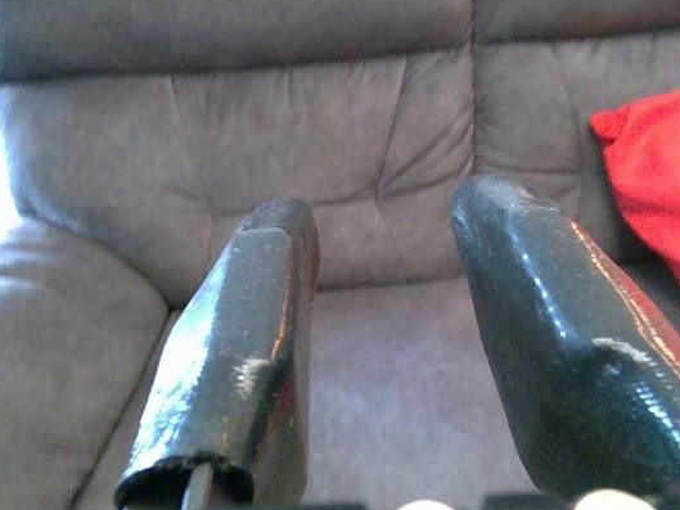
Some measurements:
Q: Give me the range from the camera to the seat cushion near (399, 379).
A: 520 mm
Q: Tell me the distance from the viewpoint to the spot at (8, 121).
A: 644 mm
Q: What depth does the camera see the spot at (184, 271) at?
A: 667 mm
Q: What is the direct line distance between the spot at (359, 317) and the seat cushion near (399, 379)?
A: 121 mm
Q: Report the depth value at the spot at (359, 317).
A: 624 mm
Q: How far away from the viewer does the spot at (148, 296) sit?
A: 660 mm
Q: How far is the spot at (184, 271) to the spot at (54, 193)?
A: 192 mm
